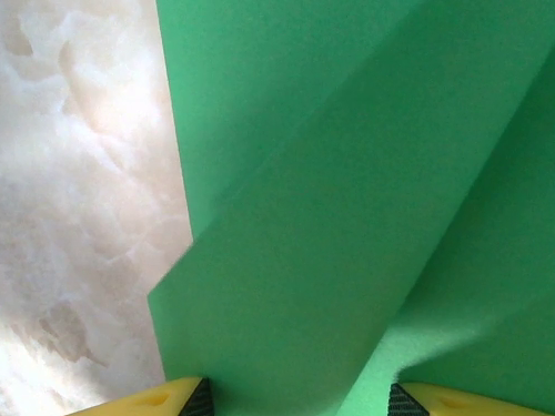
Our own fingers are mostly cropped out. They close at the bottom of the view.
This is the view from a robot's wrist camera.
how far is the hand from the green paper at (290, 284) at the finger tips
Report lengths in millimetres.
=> 27 millimetres
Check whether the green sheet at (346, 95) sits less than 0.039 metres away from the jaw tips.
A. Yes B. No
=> B
